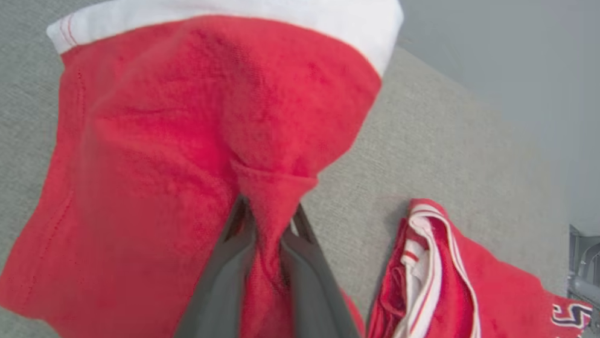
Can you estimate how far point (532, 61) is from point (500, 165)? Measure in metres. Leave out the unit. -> 0.344
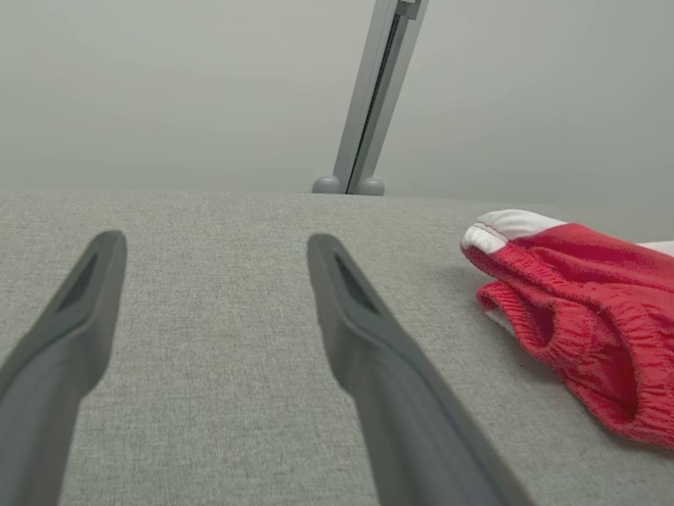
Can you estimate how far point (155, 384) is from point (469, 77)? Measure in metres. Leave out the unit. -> 0.635
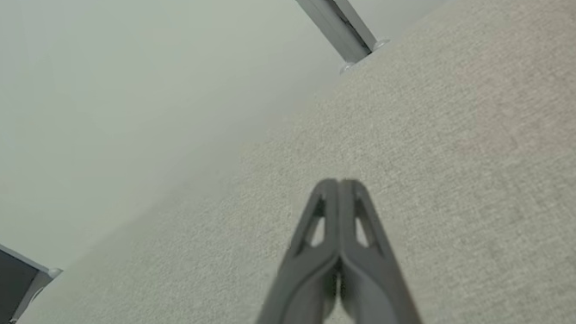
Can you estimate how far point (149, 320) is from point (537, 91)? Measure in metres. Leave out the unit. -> 0.318
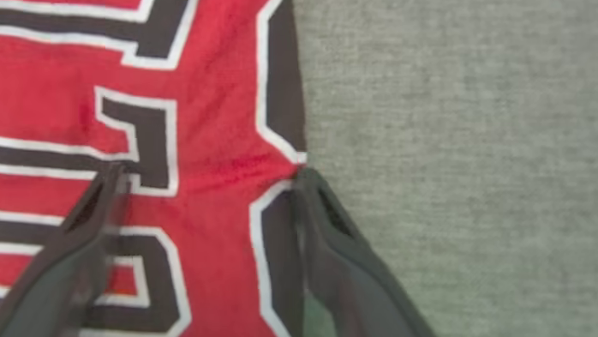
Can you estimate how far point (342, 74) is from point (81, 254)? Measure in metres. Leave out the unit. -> 0.075
